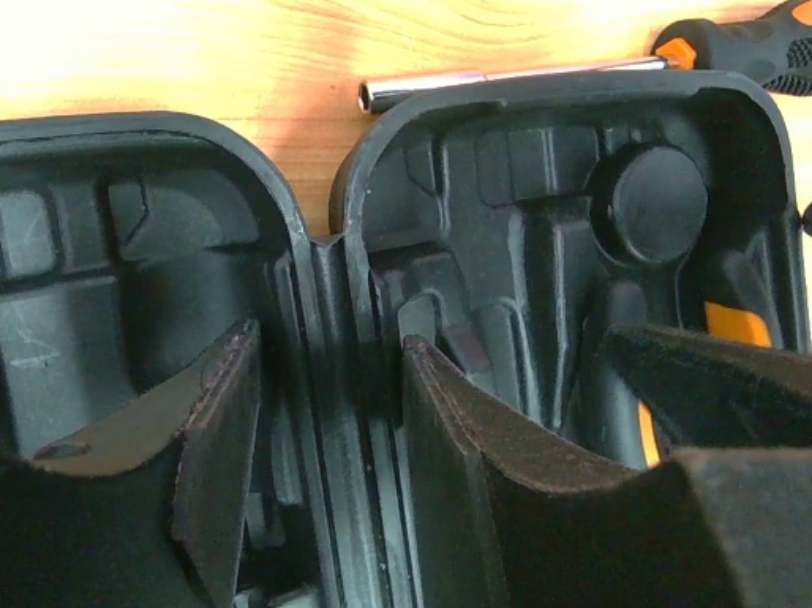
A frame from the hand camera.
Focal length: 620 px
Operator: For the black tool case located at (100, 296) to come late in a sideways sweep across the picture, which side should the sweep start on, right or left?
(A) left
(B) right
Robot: (B)
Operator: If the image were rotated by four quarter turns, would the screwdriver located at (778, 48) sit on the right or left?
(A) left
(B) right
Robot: (B)
